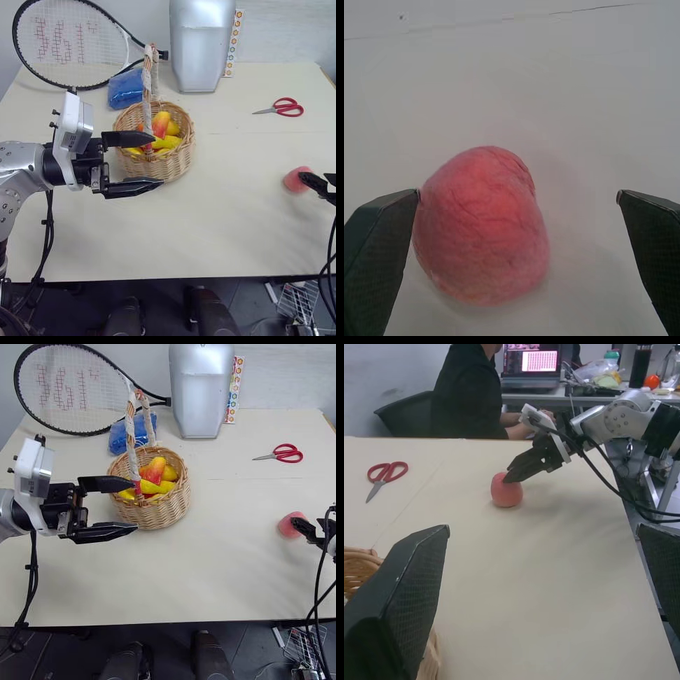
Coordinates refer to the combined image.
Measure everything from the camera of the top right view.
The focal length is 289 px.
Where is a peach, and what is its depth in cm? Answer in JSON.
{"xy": [480, 226], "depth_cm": 8.8}
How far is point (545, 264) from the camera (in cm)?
10.6
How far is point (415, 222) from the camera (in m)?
0.098
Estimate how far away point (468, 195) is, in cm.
9.0
